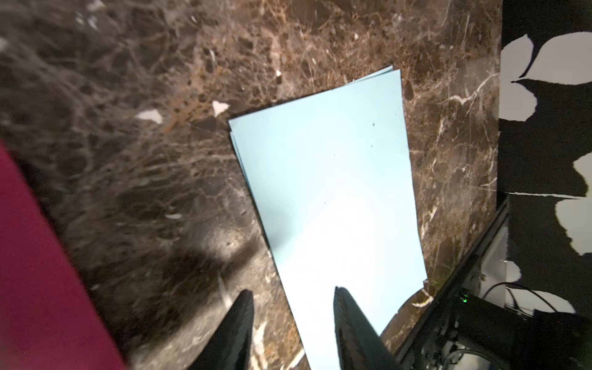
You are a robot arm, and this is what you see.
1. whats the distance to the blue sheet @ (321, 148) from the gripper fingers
Looks like 8.4 centimeters.
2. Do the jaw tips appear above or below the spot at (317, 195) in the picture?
In the picture, the jaw tips are below the spot at (317, 195).
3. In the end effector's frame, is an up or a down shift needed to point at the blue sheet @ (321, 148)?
Move up.
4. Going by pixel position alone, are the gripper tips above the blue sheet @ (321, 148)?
No.
